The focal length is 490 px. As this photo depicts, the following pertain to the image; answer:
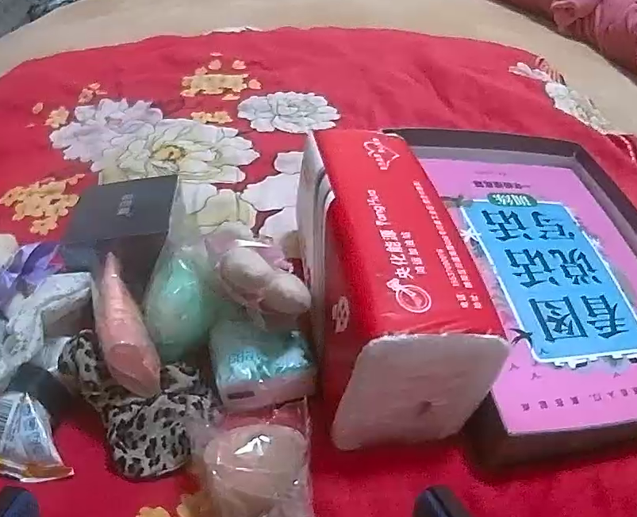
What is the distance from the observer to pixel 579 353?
0.292 metres

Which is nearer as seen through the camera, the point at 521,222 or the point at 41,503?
the point at 41,503

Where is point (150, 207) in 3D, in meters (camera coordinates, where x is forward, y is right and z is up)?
(0.301, -0.106, 0.035)

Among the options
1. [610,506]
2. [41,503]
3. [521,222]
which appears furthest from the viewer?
[521,222]

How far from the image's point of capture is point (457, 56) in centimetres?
65.1

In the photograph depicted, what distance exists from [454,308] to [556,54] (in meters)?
0.835

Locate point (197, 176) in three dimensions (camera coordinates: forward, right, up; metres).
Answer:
(0.421, -0.104, 0.075)

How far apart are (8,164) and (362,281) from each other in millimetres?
448

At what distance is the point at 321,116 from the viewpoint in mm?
514

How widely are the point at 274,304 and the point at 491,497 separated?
0.496 feet

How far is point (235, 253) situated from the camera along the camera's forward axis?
239 millimetres

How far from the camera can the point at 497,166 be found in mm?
450

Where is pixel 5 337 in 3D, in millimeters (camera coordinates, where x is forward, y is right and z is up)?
(228, -171, -38)

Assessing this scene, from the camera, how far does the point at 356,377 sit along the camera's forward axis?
204mm

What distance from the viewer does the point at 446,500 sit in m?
0.098

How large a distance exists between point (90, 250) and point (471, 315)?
0.219 meters

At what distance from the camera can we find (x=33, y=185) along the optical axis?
1.394 ft

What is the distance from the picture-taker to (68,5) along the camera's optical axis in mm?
1102

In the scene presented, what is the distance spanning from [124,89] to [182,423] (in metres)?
0.507

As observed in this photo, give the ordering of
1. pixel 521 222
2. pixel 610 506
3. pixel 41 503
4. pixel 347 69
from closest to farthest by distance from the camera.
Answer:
pixel 41 503
pixel 610 506
pixel 521 222
pixel 347 69

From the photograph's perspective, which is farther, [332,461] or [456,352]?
[332,461]

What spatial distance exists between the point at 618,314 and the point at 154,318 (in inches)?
12.79

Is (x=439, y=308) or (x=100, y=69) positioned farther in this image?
(x=100, y=69)
